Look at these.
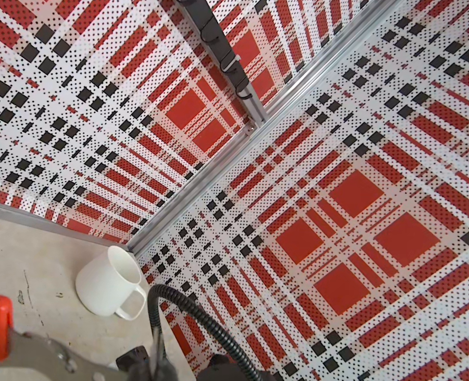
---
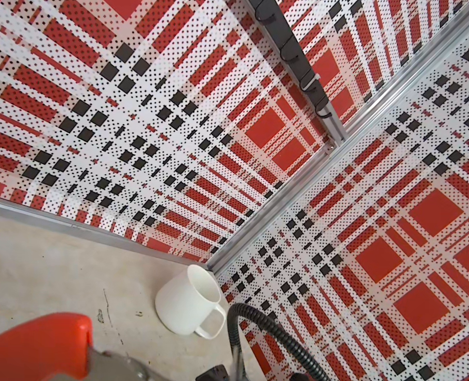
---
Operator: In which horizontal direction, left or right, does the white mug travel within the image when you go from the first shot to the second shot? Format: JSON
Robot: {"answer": "right"}
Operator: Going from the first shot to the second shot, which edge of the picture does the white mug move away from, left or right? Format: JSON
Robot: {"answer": "left"}
